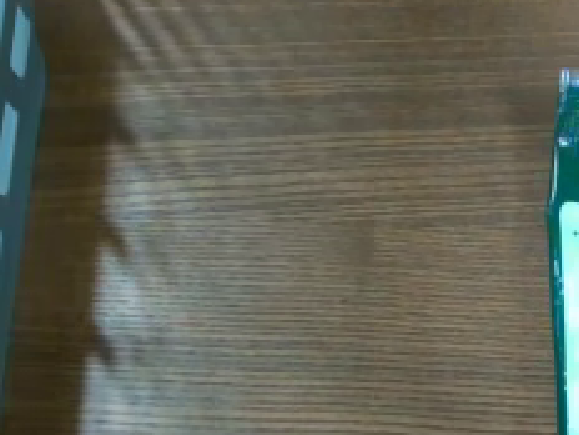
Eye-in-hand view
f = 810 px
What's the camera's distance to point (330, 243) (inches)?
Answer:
11.2 in
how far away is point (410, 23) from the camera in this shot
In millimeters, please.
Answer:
294 mm
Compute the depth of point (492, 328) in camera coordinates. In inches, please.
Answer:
10.7 in
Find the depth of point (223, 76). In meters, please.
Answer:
0.299 m
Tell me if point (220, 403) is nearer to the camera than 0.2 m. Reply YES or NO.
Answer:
NO
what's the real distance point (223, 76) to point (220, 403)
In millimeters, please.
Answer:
115 mm
